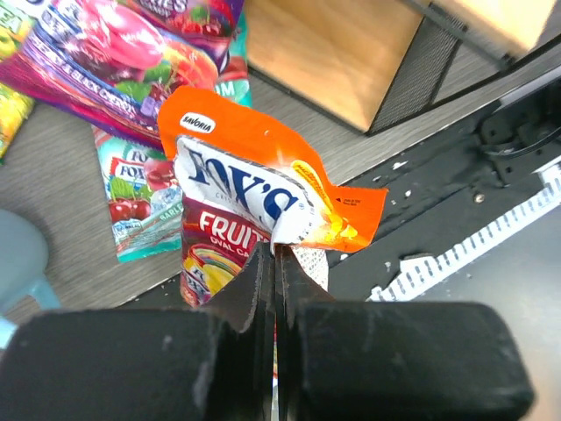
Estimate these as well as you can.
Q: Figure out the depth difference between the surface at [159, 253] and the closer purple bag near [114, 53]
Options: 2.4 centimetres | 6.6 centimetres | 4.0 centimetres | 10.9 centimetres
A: 6.6 centimetres
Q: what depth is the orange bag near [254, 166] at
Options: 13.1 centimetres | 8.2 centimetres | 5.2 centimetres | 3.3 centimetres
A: 13.1 centimetres
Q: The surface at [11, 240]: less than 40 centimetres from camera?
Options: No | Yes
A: Yes
